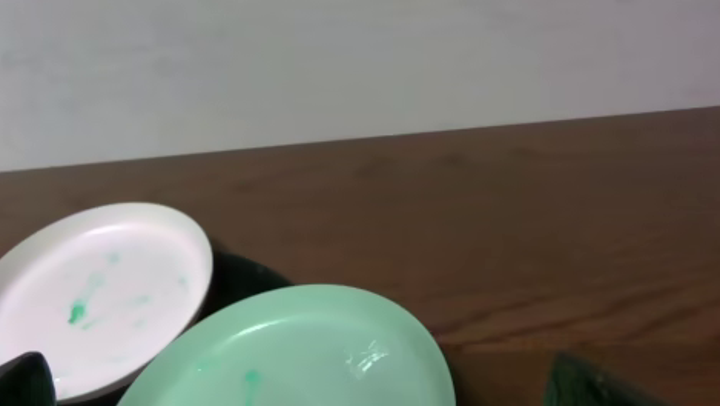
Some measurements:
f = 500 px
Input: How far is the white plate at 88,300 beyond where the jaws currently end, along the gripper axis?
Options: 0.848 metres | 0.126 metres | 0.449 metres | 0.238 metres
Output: 0.238 metres
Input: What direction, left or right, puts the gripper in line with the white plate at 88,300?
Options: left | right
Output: left
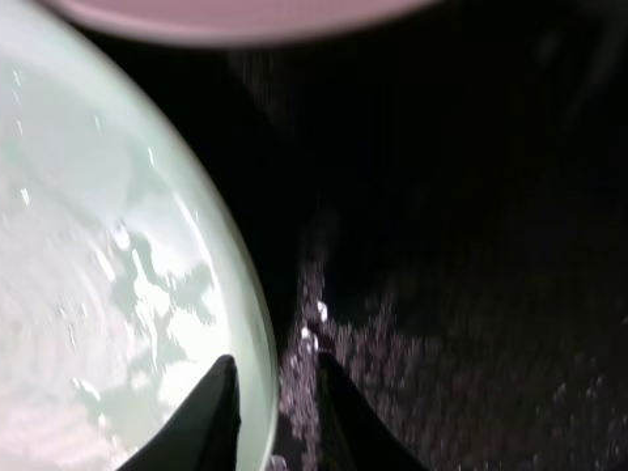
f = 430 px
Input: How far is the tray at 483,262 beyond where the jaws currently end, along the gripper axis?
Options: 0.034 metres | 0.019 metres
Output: 0.019 metres
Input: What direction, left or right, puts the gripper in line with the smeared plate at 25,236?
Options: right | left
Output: left
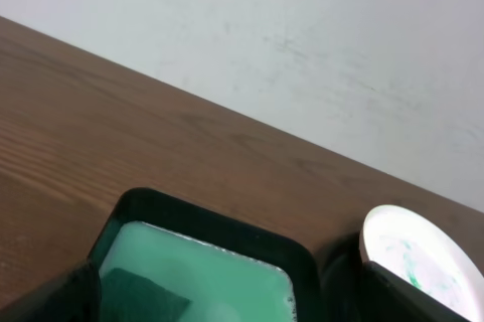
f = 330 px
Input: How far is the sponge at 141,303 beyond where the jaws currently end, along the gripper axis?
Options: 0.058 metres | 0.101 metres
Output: 0.101 metres
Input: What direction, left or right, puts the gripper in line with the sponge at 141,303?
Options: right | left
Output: left
